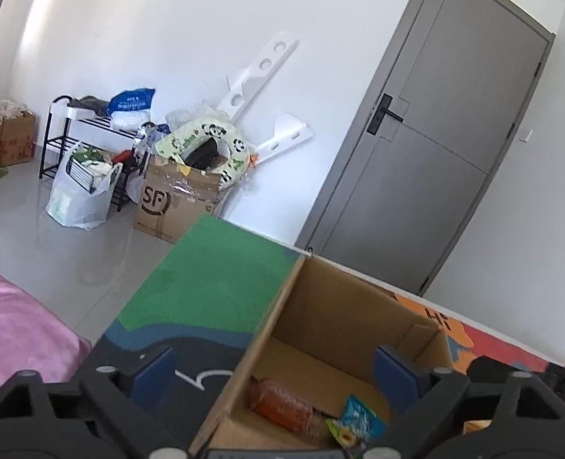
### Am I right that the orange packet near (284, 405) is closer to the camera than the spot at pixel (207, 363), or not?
Yep.

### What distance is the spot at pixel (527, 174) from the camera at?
Approx. 5.0 ft.

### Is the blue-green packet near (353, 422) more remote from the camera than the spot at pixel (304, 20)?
Nope.

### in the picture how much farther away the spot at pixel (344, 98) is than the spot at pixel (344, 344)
Approx. 4.8 ft.

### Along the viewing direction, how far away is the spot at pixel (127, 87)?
Approx. 6.0 ft.

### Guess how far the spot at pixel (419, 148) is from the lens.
Approx. 6.1 ft.

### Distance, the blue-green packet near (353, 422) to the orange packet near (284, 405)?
Approx. 0.2 ft.

